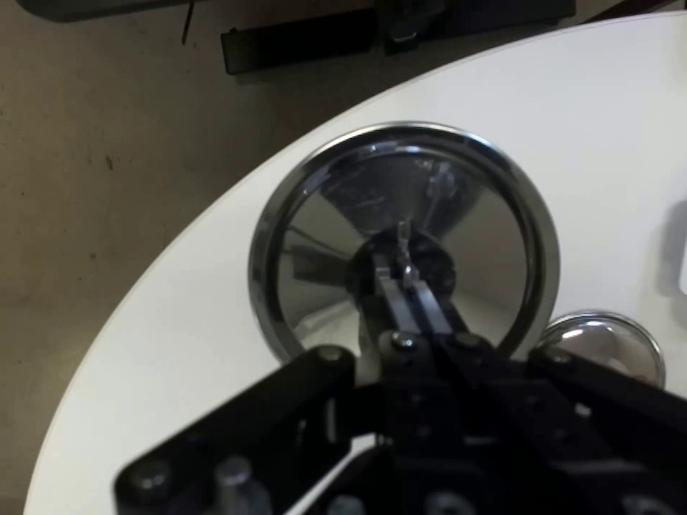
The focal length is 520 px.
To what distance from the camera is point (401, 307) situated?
151mm

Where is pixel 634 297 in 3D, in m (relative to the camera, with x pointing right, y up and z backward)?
(0.176, -0.024, -0.334)

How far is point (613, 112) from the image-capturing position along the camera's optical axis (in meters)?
0.310

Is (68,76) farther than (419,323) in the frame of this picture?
Yes

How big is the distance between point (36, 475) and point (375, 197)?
340 mm

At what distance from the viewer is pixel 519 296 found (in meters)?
0.199

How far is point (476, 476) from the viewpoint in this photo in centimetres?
8.0

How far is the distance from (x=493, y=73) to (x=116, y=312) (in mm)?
274

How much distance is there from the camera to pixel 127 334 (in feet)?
1.109

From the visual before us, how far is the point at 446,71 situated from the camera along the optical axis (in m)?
0.304

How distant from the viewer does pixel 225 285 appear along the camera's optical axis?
33.1cm

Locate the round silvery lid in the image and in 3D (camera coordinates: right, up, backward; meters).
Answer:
(491, 244), at (0.054, 0.005, -0.195)

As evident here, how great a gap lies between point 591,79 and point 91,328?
1152mm

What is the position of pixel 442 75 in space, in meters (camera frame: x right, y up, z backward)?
(0.056, 0.104, -0.304)

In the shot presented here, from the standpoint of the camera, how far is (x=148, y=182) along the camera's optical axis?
1103 millimetres

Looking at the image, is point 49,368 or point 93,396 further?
point 49,368

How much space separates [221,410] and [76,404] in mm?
304

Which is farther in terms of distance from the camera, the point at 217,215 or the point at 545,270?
the point at 217,215
